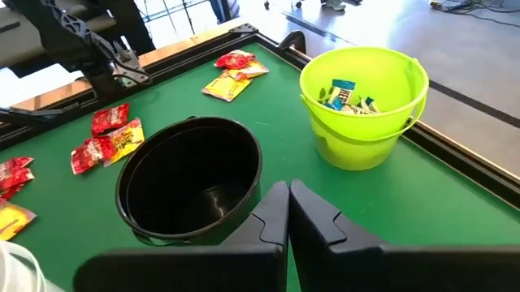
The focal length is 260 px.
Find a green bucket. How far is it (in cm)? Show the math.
Position in the image: (356, 137)
Endpoints: (311, 122), (428, 85)
Span in the image = √((428 − 311)² + (122 − 85)²) = 123 px
Physical span ≈ 13.6 cm
Distance = focal length × physical span / span in the image = 260 × 13.6 / 123 = 28.7 cm
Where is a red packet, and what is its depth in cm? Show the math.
Position in the image: (110, 118)
Endpoints: (92, 125), (128, 113)
Span in the image = √((128 − 92)² + (125 − 113)²) = 38 px
Physical span ≈ 7.1 cm
Distance = focal length × physical span / span in the image = 260 × 7.1 / 38 = 48.6 cm
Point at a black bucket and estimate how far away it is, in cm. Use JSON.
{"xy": [188, 186], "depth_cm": 35.2}
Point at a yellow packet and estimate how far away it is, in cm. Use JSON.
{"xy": [224, 88], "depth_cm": 53.3}
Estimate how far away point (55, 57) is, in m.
0.47
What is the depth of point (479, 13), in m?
2.33
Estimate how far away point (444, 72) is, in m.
1.84
